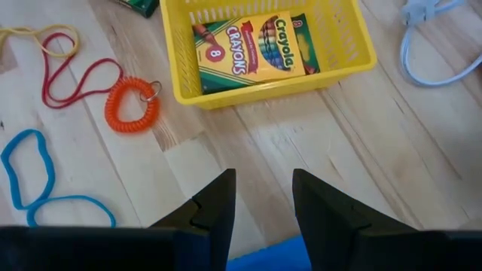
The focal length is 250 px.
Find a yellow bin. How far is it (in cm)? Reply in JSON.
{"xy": [343, 46], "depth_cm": 21.1}
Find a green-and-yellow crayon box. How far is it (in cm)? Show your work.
Pixel: (246, 46)
Opposite edges: (198, 60), (296, 43)
Size in the image = √((296 - 198)² + (60 - 43)²) = 99 px
Actual size ≈ 9.5 cm
Distance = focal length · actual size / size in the image = 250 · 9.5 / 99 = 24.0 cm
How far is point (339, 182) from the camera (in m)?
0.221
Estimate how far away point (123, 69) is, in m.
0.241
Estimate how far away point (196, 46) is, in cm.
23.2
